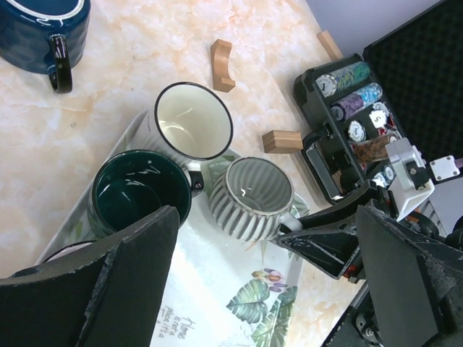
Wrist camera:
to line up with the gripper, the dark blue mug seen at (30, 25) should go in the frame to the right.
to line up with the gripper, the handle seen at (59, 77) should go in the frame to the right.
